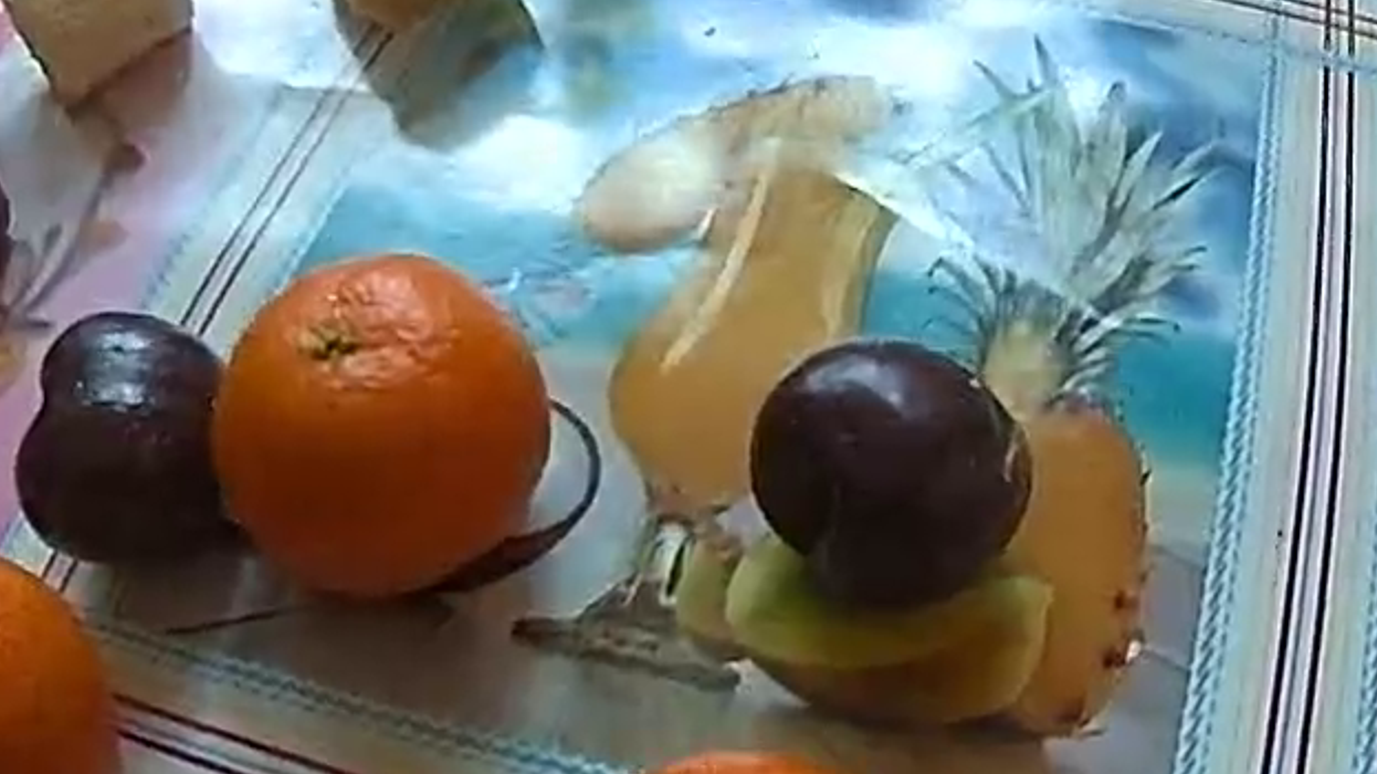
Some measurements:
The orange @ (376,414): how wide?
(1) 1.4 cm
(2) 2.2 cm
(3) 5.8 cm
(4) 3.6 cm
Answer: (4) 3.6 cm
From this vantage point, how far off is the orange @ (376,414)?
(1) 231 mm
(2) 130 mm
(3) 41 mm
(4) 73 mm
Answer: (2) 130 mm
